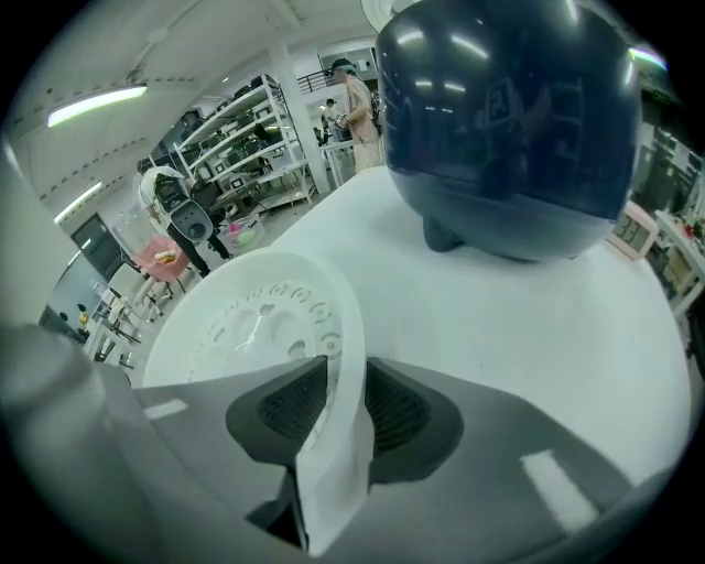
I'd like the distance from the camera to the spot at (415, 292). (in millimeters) about 140 mm
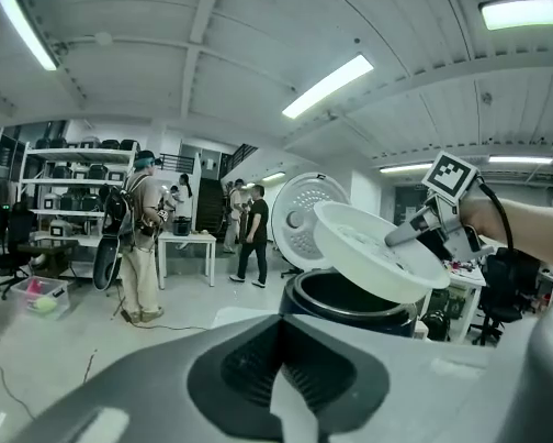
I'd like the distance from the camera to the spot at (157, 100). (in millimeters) about 2024 mm
